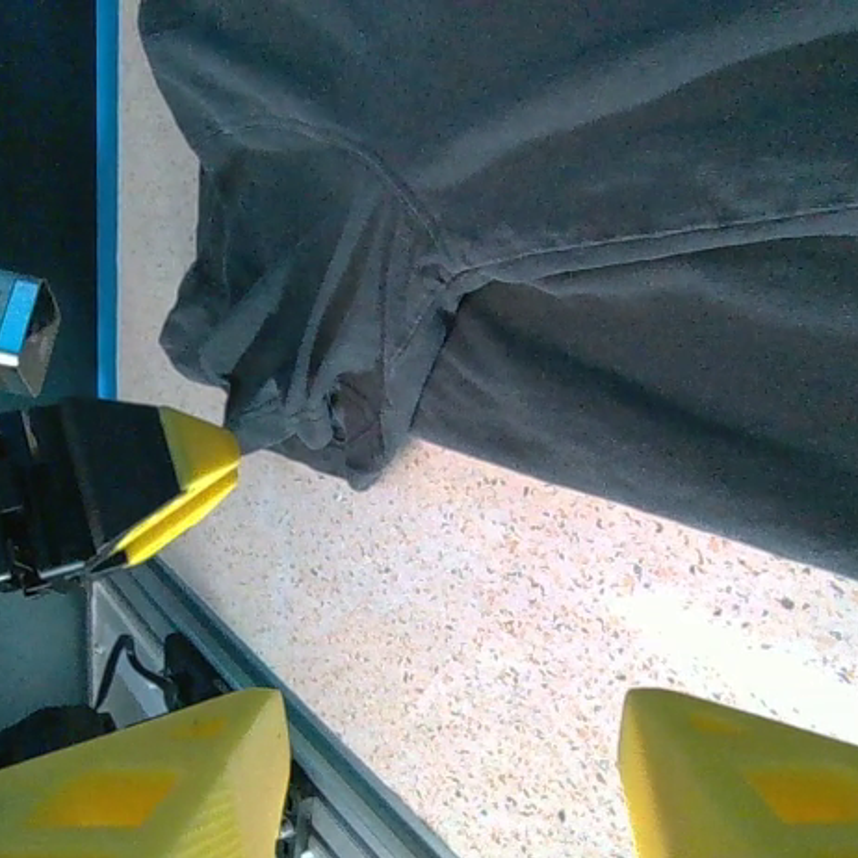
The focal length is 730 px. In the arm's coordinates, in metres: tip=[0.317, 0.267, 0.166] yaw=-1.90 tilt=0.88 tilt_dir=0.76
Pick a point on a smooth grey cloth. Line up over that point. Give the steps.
Smooth grey cloth: at (688, 260)
Where the gripper would land: (855, 541)
Gap right in the picture ≈ -0.051 m
Gap up in the picture ≈ 0.080 m
Picture right, in the arm's axes = (cos(yaw), sin(yaw)) = (cos(-1.90), sin(-1.90)) = (-0.323, -0.946)
Picture up, in the arm's axes = (-sin(yaw), cos(yaw)) = (0.946, -0.323)
Move = gap right * picture right + gap up * picture up = -0.051 * (-0.323, -0.946) + 0.080 * (0.946, -0.323) = (0.092, 0.022) m
New position = tip + move = (0.317, 0.267) + (0.092, 0.022) = (0.409, 0.289) m
Distance to move = sqrt(0.092^2 + 0.022^2) = 0.095 m
Lined up before moving (within 0.02 m)? 0.095 >= 0.02, so no
